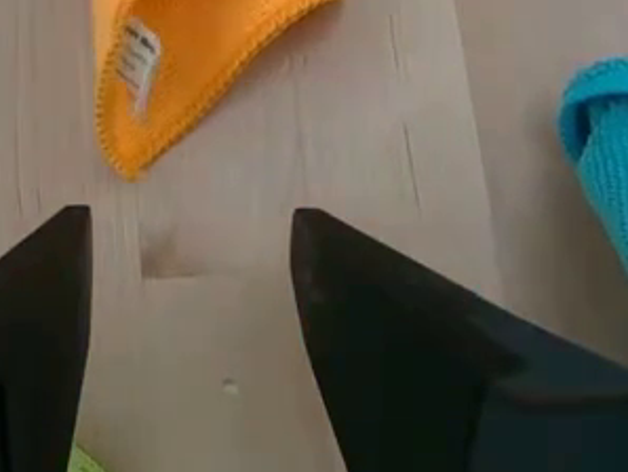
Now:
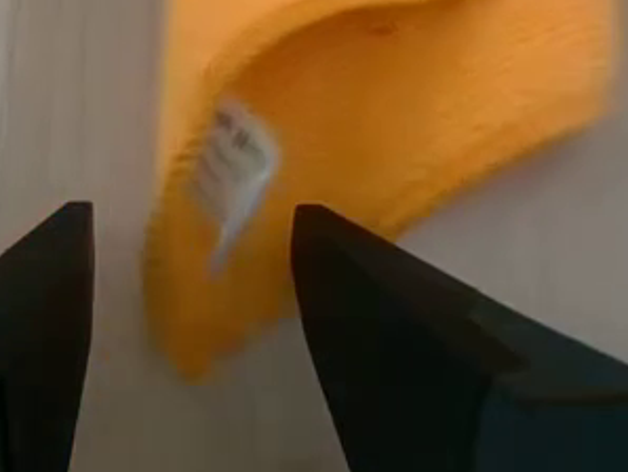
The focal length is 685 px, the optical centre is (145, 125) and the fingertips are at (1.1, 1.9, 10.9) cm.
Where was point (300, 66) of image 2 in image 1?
out of view
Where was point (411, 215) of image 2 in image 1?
[236, 69]
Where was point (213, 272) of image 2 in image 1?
[136, 119]
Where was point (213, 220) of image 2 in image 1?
[133, 89]
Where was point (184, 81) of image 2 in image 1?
[106, 14]
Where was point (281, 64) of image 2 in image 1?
out of view
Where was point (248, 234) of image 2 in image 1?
[152, 92]
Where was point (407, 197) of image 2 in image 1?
[233, 60]
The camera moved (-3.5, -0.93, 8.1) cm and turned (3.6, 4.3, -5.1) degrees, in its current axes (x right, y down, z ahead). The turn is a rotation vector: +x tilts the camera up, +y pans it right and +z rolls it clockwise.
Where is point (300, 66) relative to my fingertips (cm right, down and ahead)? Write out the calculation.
Match in image 1: out of view, so can't triangulate
Depth ≈ 11.8 cm
Right of the camera = (x − centre x) × depth ÷ focal length = (300 − 145) × 11.8 ÷ 685 = 2.7 cm
Down from the camera = (y − centre y) × depth ÷ focal length = (66 − 125) × 11.8 ÷ 685 = -1.0 cm
Offset = (right, down, depth) − fingertips = (2.7, -1.0, 11.8) − (1.1, 1.9, 10.9) = (1.6, -2.9, 0.9) cm
Between the fingers? no
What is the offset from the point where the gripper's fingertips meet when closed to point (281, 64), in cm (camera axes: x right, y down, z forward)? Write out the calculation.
Match in image 1: out of view, so can't triangulate
Depth ≈ 11.6 cm
Right of the camera = (x − centre x) × depth ÷ focal length = (281 − 145) × 11.6 ÷ 685 = 2.3 cm
Down from the camera = (y − centre y) × depth ÷ focal length = (64 − 125) × 11.6 ÷ 685 = -1.0 cm
Offset = (right, down, depth) − fingertips = (2.3, -1.0, 11.6) − (1.1, 1.9, 10.9) = (1.2, -2.9, 0.7) cm
Between the fingers? no
